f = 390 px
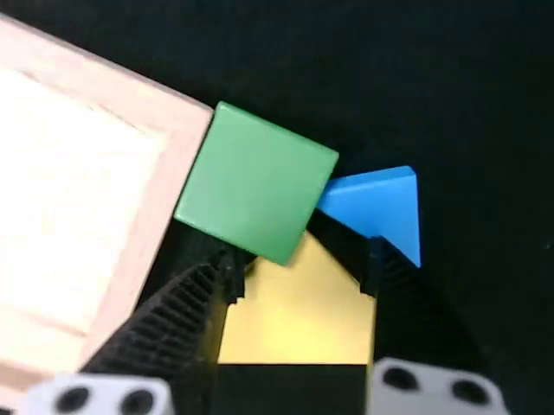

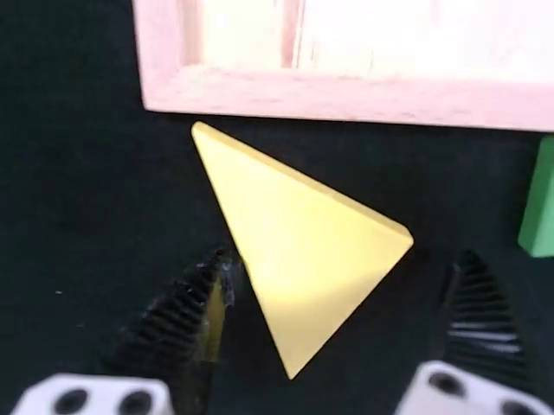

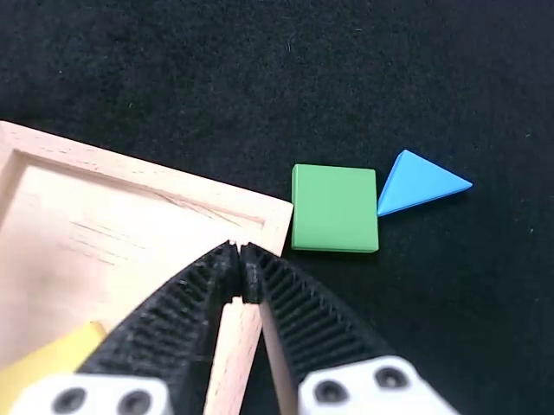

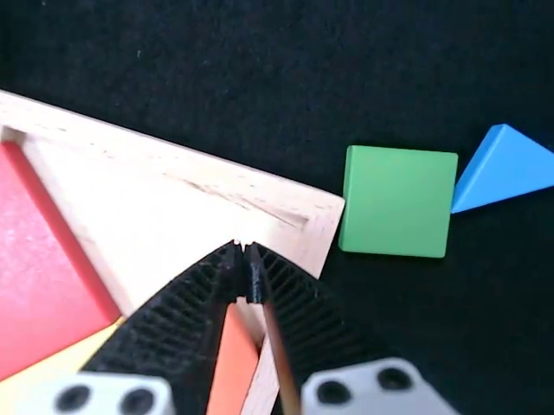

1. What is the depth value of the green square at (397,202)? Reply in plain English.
The depth is 0.13 m.
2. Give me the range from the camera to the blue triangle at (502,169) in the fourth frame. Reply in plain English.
Roughly 0.13 m.
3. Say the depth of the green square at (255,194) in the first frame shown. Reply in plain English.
Roughly 0.10 m.
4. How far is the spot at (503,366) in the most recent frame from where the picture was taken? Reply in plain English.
The spot at (503,366) in the most recent frame sits about 0.15 m away.
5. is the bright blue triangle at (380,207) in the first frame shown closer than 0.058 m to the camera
No.
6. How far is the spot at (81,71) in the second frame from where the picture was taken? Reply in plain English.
The depth is 0.10 m.
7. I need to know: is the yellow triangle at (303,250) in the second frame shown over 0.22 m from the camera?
No.
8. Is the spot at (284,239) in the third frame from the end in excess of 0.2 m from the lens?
No.
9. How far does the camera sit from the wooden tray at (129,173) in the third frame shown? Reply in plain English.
Depth: 0.16 m.
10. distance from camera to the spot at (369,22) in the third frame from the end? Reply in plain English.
About 0.10 m from the camera.
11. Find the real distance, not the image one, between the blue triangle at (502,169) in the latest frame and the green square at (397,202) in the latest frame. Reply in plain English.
Around 0.04 m.
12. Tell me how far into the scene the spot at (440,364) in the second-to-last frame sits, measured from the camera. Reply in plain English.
Maybe 0.16 m.
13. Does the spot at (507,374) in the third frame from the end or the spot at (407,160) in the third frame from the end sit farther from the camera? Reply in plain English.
The spot at (407,160) in the third frame from the end is deeper.
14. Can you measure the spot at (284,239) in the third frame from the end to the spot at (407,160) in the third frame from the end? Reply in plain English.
About 0.04 m.
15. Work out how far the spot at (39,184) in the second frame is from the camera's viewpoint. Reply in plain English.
I'd estimate 0.12 m.
